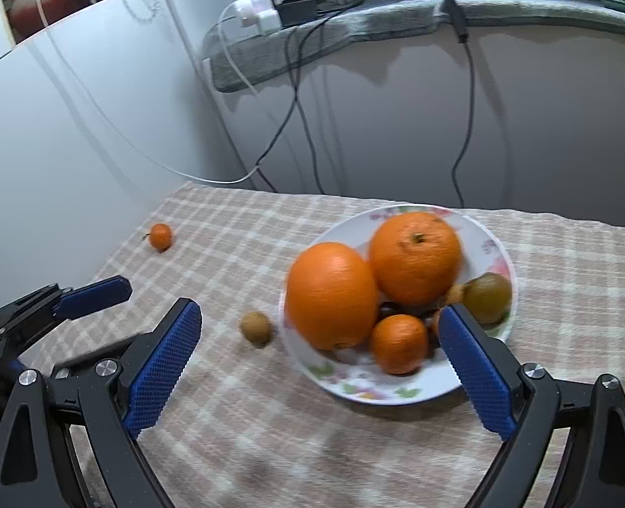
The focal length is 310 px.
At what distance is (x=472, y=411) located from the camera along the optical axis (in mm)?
168

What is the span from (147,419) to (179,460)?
0.625 ft

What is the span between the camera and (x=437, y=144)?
41.2 cm

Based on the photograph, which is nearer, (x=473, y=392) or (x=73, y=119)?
(x=473, y=392)

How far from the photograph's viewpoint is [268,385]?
0.233m

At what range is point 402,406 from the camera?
0.622 ft

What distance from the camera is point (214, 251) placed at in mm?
373

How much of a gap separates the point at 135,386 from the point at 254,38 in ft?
1.718

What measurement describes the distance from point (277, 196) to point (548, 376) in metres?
0.380

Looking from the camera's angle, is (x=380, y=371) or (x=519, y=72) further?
(x=519, y=72)

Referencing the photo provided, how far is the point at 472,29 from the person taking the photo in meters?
0.260

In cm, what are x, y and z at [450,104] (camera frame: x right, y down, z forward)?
(18.6, -19.6, 35.4)

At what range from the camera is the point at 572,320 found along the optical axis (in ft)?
0.576

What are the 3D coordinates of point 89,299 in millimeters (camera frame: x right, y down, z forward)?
(-149, 35, 170)

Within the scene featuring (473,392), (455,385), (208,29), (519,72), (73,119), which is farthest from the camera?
(208,29)

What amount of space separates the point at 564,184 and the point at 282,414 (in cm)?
45.9

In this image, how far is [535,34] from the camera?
0.721 feet

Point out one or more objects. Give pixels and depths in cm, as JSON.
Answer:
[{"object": "small mandarin", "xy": [161, 237], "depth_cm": 40.4}, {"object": "loose kiwi", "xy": [256, 329], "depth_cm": 25.2}, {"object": "green-brown kiwi", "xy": [488, 298], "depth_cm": 17.0}, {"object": "white floral plate", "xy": [493, 243], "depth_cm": 21.5}]
